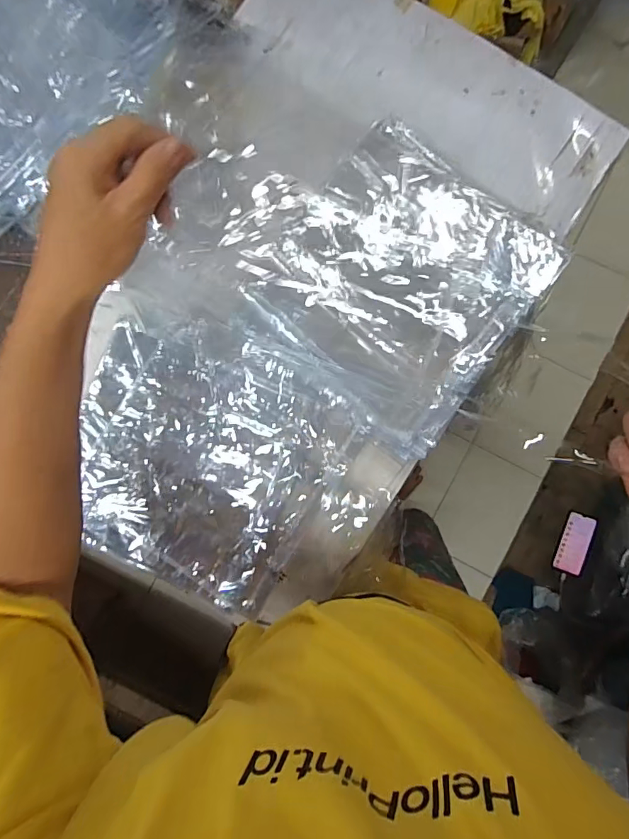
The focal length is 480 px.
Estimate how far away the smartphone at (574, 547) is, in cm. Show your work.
Opposite edges: (584, 515), (563, 573)
Actual span across the view ≈ 16.0 cm
Apparent span = √((584 − 563)² + (573 − 515)²) = 62 px
Depth = focal length × actual span ÷ apparent span = 480 × 16.0 ÷ 62 = 123.9 cm
